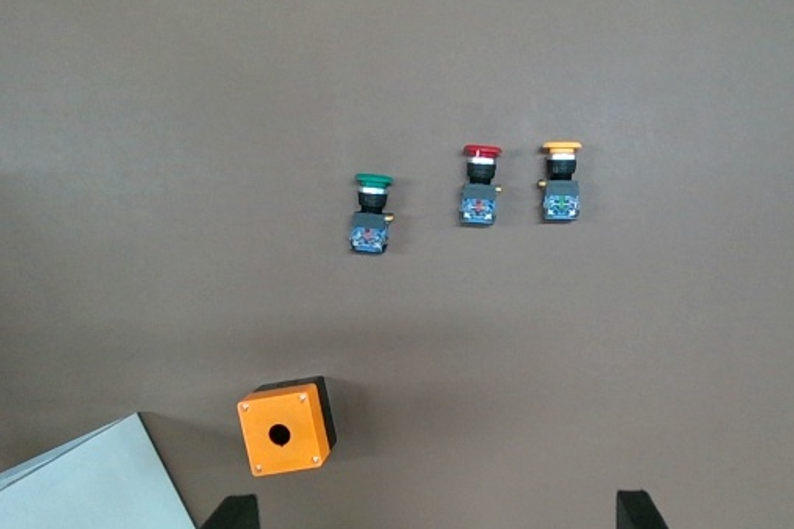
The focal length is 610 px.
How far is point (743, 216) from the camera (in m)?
0.631
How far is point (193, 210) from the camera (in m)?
0.637
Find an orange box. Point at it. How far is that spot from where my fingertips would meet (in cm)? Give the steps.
Where the fingertips would meet: at (438, 503), depth ≈ 16.4 cm
Orange box: at (288, 428), depth ≈ 59.9 cm
Forward = object depth − fingertip depth = 59.9 − 16.4 = 43.5 cm
Right of the fingertips ≈ -17.7 cm
Down from the fingertips ≈ 8.4 cm
Distance = √(forward² + right² + down²) = √(43.5² + (-17.7)² + 8.4²) = 47.7 cm
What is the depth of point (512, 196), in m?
0.632
